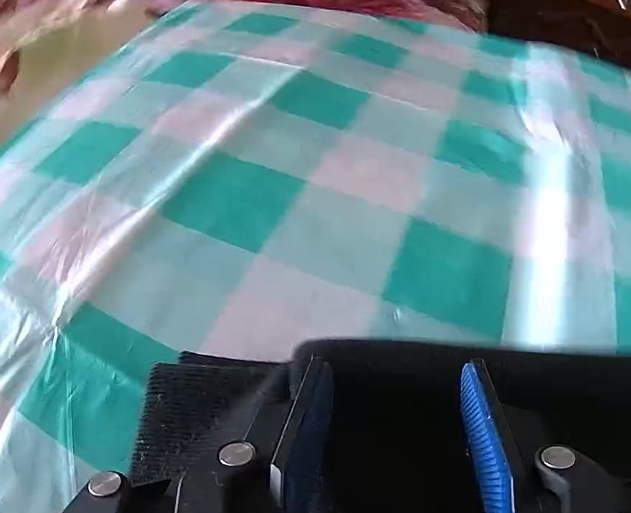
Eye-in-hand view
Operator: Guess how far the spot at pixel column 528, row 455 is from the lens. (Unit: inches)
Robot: about 2.8in
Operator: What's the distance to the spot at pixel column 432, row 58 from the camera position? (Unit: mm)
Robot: about 378mm
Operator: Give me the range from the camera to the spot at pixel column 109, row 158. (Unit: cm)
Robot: about 24.6cm
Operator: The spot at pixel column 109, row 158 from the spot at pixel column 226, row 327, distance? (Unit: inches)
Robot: about 5.5in
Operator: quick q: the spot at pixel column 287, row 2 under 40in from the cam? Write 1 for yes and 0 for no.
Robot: 1
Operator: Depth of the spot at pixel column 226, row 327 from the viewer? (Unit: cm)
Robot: about 17.9cm
